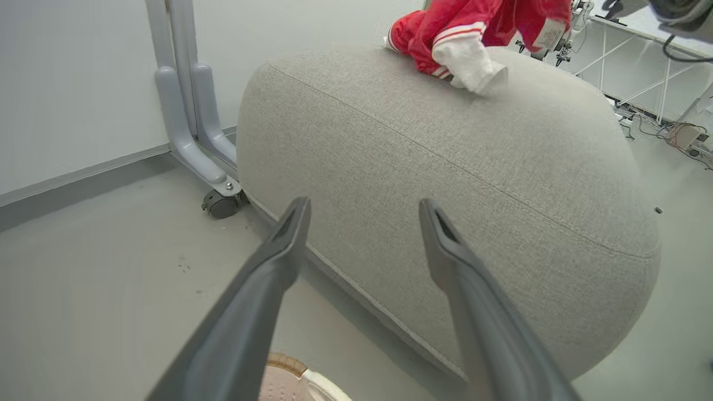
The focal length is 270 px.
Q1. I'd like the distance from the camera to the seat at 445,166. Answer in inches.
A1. Around 10.3 inches.

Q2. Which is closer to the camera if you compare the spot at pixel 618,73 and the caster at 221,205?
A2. That's the caster at 221,205.

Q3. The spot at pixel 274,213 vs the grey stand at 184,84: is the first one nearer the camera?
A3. Yes

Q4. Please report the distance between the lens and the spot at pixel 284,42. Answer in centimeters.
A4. Its depth is about 67.0 centimeters.

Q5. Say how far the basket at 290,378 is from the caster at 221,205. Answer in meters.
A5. Somewhere around 0.376 meters.

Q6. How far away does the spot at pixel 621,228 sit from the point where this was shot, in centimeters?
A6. It's 22.5 centimeters away.

